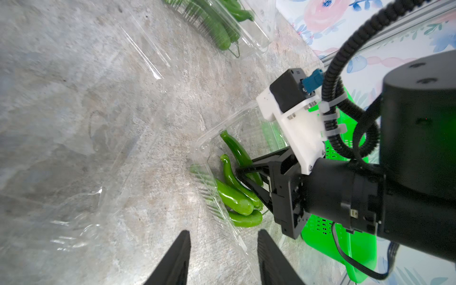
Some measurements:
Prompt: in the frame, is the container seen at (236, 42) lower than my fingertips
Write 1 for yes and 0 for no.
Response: 0

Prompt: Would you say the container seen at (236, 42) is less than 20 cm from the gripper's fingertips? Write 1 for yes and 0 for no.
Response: 0

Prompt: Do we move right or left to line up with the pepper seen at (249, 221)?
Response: Right

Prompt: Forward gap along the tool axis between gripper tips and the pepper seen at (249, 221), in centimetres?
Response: Approximately 8.7 cm

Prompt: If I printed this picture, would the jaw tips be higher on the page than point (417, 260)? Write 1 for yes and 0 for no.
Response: 1

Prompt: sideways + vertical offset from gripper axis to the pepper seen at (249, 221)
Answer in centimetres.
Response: Right 3.4 cm, down 9.6 cm

